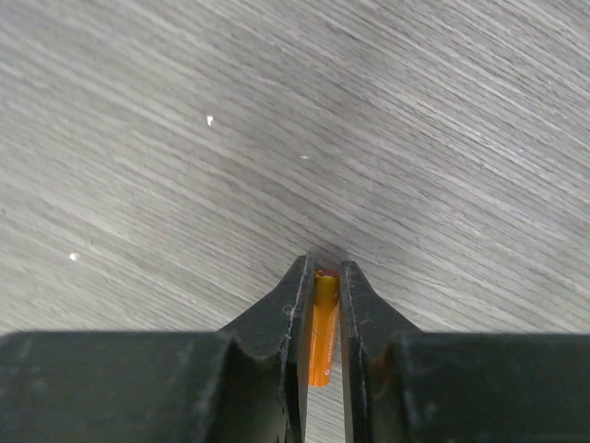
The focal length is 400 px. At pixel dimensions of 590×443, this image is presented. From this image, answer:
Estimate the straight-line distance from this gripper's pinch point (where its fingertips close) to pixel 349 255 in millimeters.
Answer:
11

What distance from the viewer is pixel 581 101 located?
0.453 ft

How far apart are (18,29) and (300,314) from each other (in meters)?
0.141

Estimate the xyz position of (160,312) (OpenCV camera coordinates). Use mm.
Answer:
(-51, 35, 159)

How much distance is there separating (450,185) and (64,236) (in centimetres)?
14.6

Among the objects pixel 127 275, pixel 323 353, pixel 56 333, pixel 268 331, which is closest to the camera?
pixel 56 333

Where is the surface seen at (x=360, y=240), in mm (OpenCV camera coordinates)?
(25, 7, 150)

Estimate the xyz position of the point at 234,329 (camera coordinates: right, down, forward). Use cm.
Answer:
(-1.2, 2.2, 8.3)

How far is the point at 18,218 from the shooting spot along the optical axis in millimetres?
157

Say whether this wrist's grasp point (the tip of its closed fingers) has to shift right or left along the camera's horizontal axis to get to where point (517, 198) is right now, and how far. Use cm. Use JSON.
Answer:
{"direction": "right", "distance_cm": 7.3}

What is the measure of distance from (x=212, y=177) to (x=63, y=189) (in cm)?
5.5

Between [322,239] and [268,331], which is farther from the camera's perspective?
[322,239]

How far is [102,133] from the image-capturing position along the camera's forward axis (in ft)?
0.494

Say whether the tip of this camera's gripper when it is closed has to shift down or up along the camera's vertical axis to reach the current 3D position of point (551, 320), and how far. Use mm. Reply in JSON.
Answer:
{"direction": "down", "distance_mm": 23}

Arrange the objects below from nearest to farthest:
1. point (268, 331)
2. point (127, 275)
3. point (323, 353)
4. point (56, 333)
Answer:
point (56, 333) < point (268, 331) < point (323, 353) < point (127, 275)

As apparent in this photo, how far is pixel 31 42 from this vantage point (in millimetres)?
147

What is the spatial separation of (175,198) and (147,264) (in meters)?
0.028

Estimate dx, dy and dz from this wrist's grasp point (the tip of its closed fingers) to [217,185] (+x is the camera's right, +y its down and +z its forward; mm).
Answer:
(-40, -30, 2)

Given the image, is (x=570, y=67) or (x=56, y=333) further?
(x=570, y=67)

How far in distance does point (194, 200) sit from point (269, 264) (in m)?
0.036

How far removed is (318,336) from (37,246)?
4.37 inches

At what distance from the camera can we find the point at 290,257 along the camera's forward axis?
153 mm

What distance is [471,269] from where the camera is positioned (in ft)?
0.491

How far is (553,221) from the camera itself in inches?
5.70

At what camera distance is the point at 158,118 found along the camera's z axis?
0.487 ft

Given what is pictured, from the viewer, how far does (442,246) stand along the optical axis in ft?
0.488

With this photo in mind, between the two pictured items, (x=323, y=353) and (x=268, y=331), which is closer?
(x=268, y=331)
